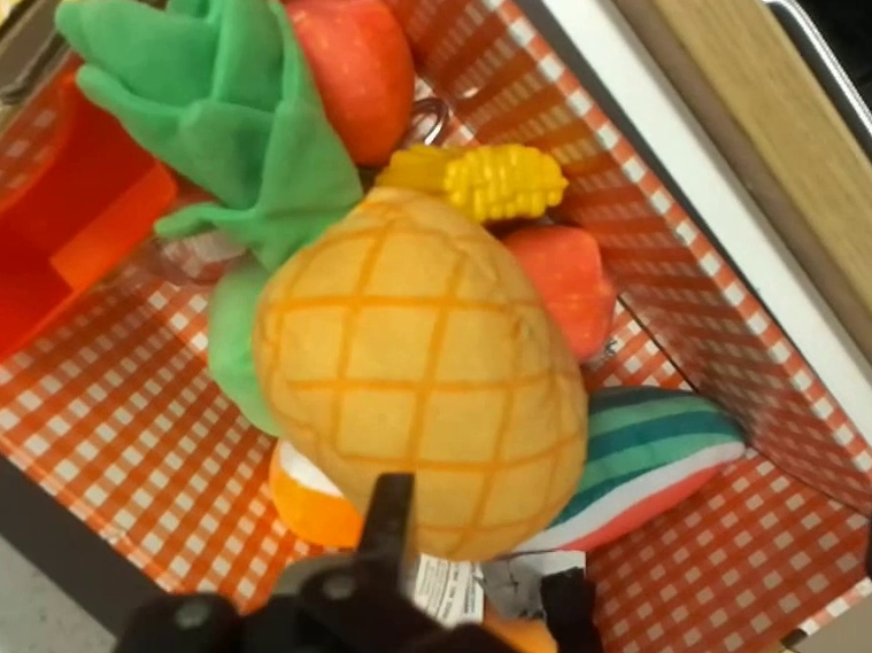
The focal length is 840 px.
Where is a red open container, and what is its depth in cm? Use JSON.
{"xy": [40, 259], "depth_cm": 24.7}
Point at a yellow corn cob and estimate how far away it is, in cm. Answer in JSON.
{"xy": [498, 185], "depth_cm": 23.3}
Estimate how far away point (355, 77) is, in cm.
23.9
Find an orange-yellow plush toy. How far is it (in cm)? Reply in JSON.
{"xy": [425, 360], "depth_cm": 19.0}
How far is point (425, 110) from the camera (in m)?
0.282
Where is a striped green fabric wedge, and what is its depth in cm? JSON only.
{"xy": [653, 455], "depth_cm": 28.3}
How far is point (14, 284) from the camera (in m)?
0.239
